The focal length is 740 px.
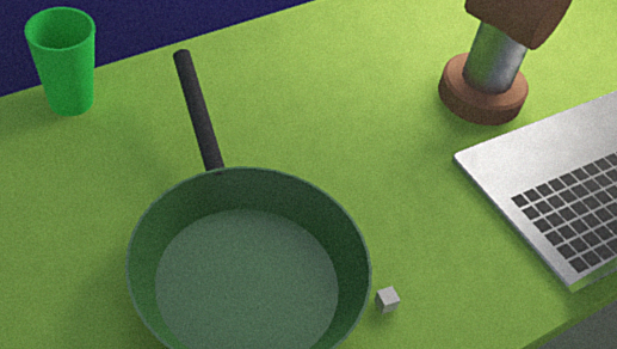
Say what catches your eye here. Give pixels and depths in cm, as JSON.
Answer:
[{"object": "laptop", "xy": [602, 185], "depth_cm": 89.4}, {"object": "block", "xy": [387, 300], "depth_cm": 74.9}, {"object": "cup", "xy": [66, 65], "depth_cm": 80.5}]

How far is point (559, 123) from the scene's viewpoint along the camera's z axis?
0.956 metres

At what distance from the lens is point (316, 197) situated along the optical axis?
79.6cm

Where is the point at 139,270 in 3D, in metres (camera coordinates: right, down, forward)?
(-0.165, 0.093, 0.719)

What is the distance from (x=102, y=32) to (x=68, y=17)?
1.099 ft

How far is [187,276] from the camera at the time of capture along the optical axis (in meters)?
0.751

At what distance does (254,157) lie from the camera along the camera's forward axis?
0.872 metres

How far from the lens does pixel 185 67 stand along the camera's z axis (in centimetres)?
85.3

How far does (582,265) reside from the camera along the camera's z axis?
0.814 meters

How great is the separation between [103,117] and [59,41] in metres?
0.103

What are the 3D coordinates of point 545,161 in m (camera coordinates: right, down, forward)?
(0.284, -0.015, 0.909)

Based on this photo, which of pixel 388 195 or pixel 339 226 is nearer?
pixel 339 226

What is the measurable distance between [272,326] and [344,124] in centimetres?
29.8

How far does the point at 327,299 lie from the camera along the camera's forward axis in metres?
0.756

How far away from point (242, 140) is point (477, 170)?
27.9 centimetres

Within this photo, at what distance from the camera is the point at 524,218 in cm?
84.8
